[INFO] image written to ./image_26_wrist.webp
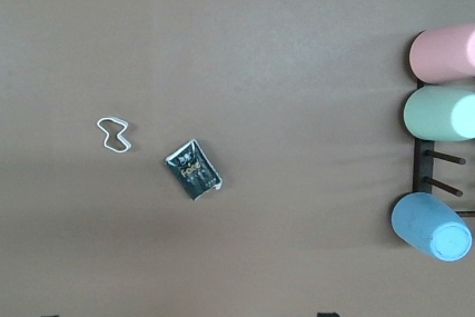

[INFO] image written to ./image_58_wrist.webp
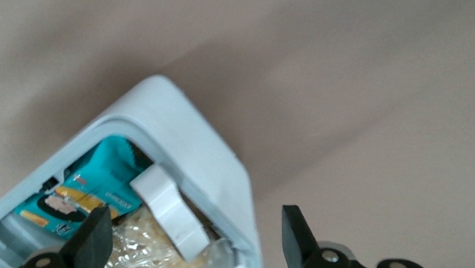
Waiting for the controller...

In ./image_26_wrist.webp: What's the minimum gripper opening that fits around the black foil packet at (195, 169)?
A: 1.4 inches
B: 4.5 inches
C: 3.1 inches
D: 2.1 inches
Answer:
D
